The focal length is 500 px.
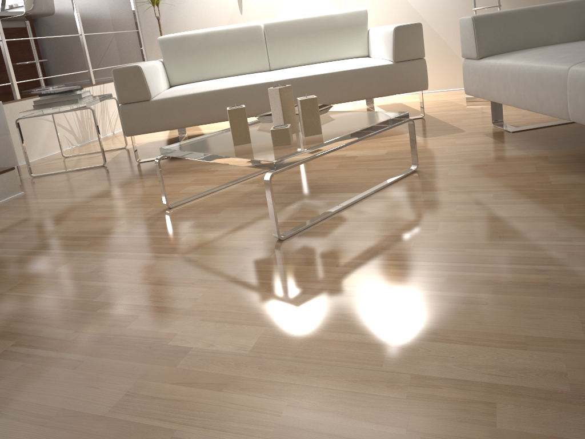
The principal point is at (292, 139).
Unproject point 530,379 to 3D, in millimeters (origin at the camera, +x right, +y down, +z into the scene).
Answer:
(396, 400, 833)

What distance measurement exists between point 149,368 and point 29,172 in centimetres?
243

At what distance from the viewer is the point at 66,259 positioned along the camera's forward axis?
1.66 metres

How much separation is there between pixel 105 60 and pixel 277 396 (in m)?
4.79

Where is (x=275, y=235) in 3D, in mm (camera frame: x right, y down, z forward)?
(-54, 295, 1543)

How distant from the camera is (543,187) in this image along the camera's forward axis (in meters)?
1.67

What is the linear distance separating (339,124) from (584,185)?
0.86 meters

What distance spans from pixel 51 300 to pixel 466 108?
2.59 meters

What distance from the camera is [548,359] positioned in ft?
2.87

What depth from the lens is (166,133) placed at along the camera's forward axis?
3.97 meters

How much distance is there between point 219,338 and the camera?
1.08 meters

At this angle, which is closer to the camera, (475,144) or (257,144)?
(257,144)

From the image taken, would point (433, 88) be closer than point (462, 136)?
No

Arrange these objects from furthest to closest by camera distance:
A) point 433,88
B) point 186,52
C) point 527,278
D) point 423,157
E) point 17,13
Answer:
1. point 17,13
2. point 433,88
3. point 186,52
4. point 423,157
5. point 527,278

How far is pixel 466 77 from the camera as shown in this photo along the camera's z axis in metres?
2.50

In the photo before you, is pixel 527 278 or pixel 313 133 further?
pixel 313 133

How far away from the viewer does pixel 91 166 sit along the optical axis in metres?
3.08

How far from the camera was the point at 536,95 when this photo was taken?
73.7 inches

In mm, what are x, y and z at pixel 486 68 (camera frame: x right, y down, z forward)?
(875, -321, 2258)

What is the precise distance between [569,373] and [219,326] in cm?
69

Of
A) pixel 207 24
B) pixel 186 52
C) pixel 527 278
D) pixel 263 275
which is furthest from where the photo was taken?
pixel 207 24

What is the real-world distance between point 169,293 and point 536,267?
0.92 meters

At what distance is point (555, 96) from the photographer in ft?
5.75
